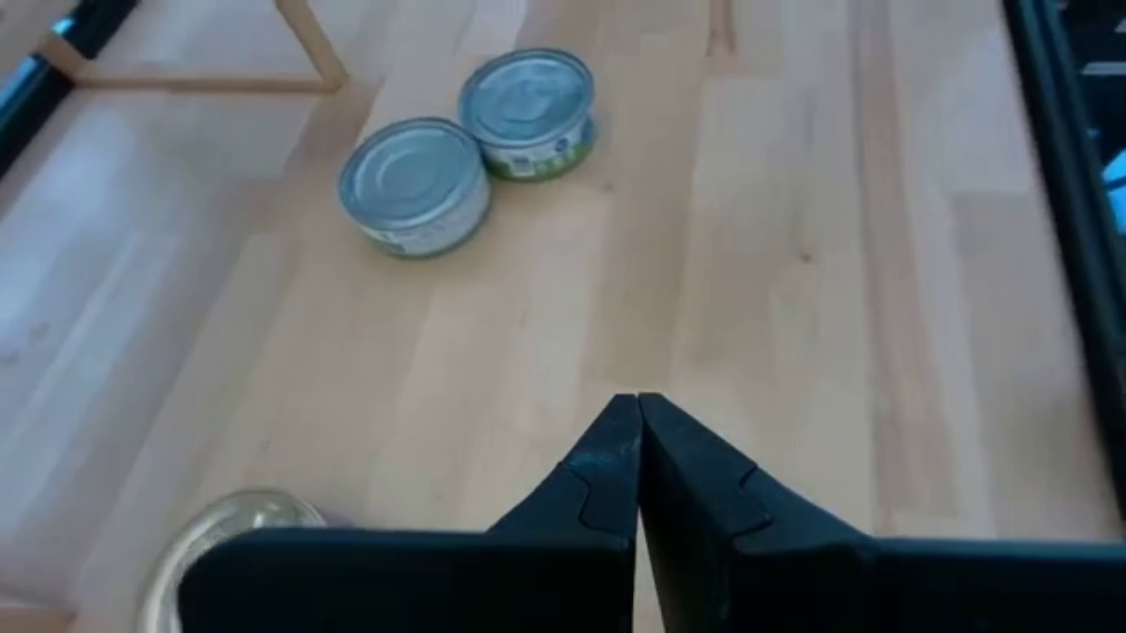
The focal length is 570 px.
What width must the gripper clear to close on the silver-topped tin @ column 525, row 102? About 79 millimeters.
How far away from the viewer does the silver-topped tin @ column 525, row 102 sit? About 348 millimeters.
